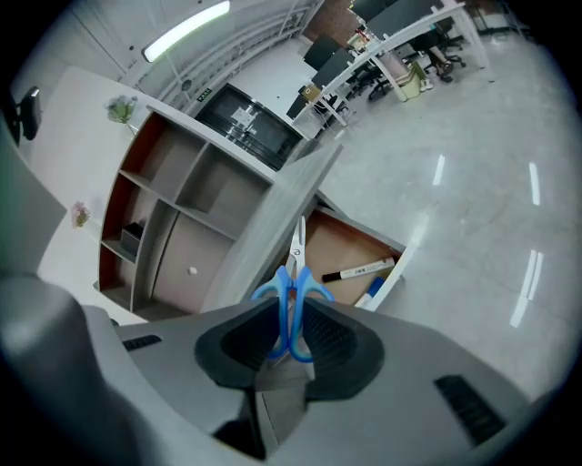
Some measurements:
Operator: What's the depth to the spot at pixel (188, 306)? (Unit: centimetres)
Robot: 61.0
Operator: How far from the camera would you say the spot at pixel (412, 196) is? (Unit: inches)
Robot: 31.8
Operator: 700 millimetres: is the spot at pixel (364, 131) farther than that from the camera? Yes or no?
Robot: Yes.
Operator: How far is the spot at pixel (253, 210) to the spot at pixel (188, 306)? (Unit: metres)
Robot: 0.641
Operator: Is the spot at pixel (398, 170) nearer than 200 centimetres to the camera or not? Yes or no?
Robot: Yes.
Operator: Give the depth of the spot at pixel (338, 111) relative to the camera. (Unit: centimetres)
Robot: 256.7
